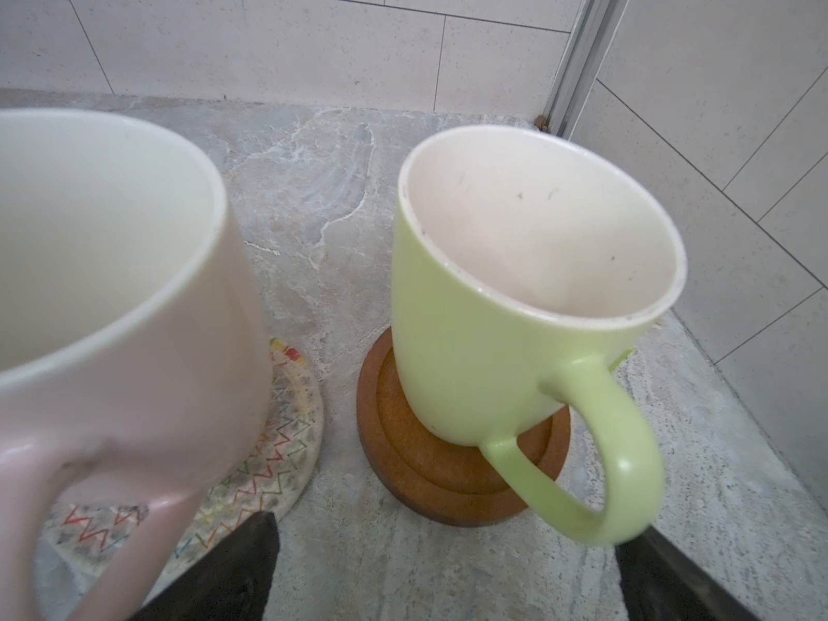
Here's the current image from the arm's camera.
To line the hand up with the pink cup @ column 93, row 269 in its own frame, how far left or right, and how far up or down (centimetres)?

The in-plane displacement from the gripper axis to the pink cup @ column 93, row 269 amounts to 10.9 centimetres to the left and 5.5 centimetres up.

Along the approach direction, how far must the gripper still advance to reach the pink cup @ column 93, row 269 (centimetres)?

The pink cup @ column 93, row 269 is 4.1 centimetres ahead.

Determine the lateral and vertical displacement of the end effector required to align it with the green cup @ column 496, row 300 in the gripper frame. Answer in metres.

Move 0.011 metres to the right and 0.059 metres up.

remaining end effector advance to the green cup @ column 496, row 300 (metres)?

0.007 metres.

